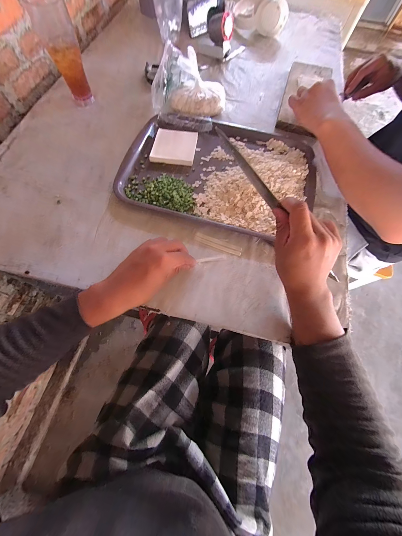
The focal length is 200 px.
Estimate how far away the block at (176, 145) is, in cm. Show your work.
Edges: (152, 145), (195, 150)
Real span ≈ 10.3 cm
Span in the image = sqrt((195 - 152)^2 + (150 - 145)^2) = 43 px
Distance from the camera = focal length * real span / span in the image = 200 * 10.3 / 43 = 47.9 cm
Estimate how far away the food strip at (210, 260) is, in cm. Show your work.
Edges: (196, 261), (225, 256)
Real span ≈ 5.7 cm
Span in the image = sqrt((225 - 196)^2 + (261 - 256)^2) = 29 px
Distance from the camera = focal length * real span / span in the image = 200 * 5.7 / 29 = 39.3 cm
